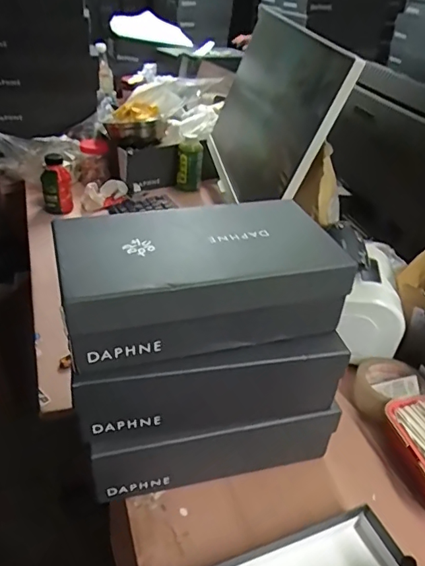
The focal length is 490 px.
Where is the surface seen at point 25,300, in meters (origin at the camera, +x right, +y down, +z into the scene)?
(-0.548, 0.051, 1.438)

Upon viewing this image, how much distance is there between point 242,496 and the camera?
0.60 m

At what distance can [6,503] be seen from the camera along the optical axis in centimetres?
123.8

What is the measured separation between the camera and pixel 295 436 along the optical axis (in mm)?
608

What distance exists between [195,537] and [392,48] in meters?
2.20

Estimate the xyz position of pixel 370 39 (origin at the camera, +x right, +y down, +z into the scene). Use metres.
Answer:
(0.570, -0.880, 1.797)

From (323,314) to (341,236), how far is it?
26.0cm

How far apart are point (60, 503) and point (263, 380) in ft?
3.21

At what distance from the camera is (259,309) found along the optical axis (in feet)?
1.68

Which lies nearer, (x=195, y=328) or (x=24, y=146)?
(x=195, y=328)

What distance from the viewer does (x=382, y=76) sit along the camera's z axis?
0.73 meters

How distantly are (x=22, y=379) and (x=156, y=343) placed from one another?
4.242ft

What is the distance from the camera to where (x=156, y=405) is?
0.53m

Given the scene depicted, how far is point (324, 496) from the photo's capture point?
60.6 centimetres

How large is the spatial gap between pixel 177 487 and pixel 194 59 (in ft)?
4.74

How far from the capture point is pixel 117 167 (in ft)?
4.25

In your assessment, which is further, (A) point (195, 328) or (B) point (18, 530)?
(B) point (18, 530)

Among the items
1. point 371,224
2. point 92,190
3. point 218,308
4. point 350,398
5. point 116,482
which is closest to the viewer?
point 218,308

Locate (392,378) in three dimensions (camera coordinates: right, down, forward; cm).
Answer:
(27.2, 14.5, 74.9)

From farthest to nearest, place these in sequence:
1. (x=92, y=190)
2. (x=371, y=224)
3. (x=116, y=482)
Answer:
(x=92, y=190)
(x=371, y=224)
(x=116, y=482)

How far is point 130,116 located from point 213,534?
40.85 inches

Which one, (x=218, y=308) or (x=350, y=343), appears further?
(x=350, y=343)

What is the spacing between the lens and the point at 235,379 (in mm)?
536
